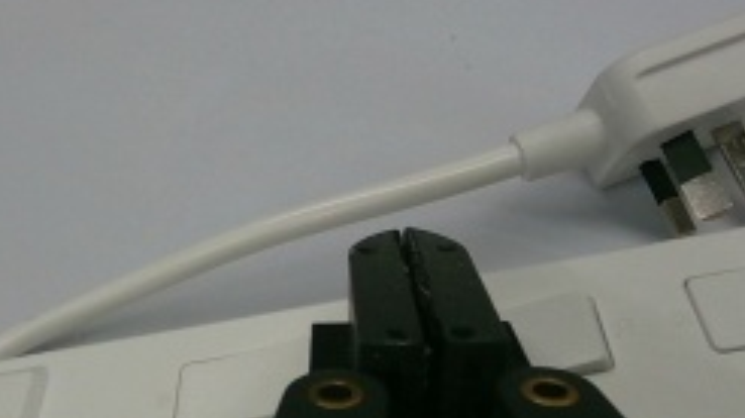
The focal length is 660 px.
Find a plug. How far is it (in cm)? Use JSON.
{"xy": [676, 101], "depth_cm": 12.1}
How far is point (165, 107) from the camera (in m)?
0.220
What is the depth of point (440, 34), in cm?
20.5
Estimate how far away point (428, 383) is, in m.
0.075
